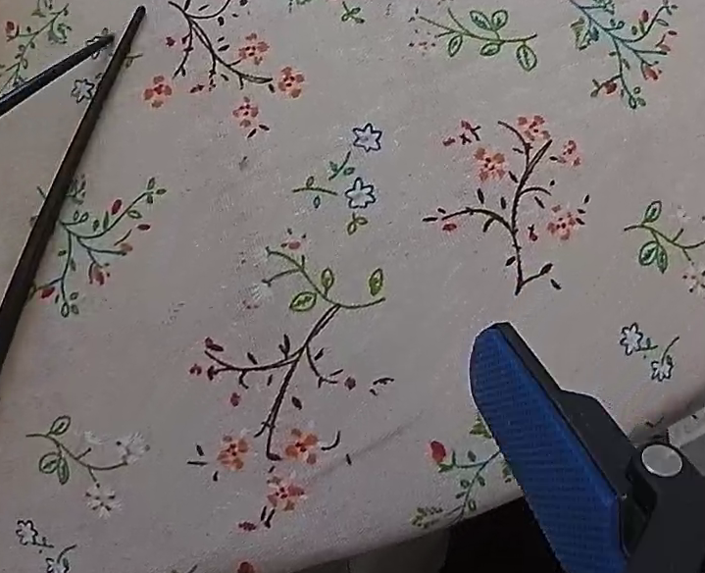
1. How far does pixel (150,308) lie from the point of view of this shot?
Close to 17.8 centimeters.
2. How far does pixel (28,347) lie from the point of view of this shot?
Close to 17.6 centimeters.
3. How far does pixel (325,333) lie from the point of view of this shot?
Close to 17.6 centimeters.
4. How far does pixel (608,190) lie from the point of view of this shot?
Close to 18.2 centimeters.
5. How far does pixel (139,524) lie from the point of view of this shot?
Close to 16.8 centimeters.
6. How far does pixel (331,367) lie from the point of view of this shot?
Close to 17.5 centimeters.
